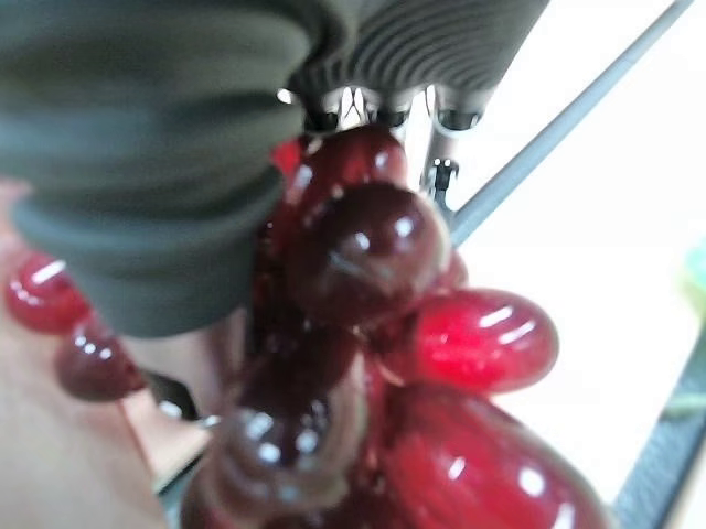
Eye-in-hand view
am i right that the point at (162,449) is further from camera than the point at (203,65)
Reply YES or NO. YES
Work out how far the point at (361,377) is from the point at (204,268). 41 millimeters
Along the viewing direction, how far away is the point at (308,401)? 69 millimeters
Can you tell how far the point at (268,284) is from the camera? 85 millimeters
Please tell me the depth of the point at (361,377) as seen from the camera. 77 millimeters
